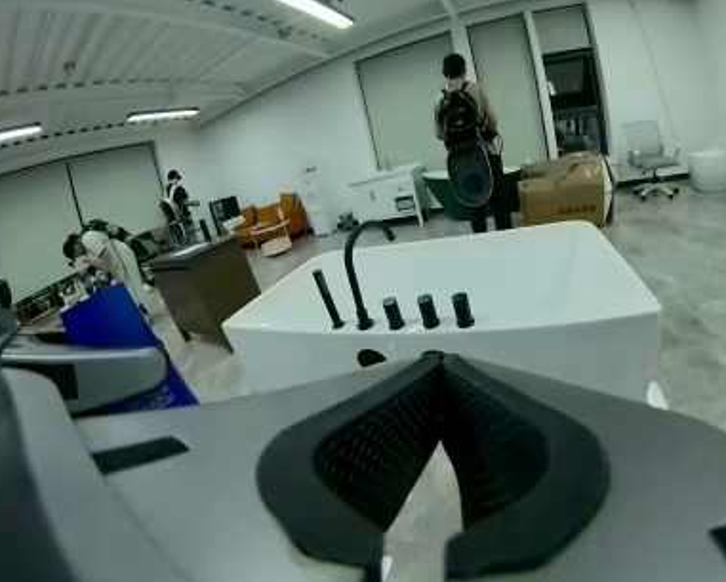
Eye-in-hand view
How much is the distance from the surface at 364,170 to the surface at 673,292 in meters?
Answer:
~4.23 metres
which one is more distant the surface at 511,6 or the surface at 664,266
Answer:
That's the surface at 511,6.
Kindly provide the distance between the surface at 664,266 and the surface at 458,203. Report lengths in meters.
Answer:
The distance is about 2.39 metres.
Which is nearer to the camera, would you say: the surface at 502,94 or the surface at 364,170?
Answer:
The surface at 502,94 sits closer.
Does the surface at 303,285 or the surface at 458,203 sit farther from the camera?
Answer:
The farther one is the surface at 458,203.
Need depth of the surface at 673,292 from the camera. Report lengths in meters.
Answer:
It's about 1.01 metres away.
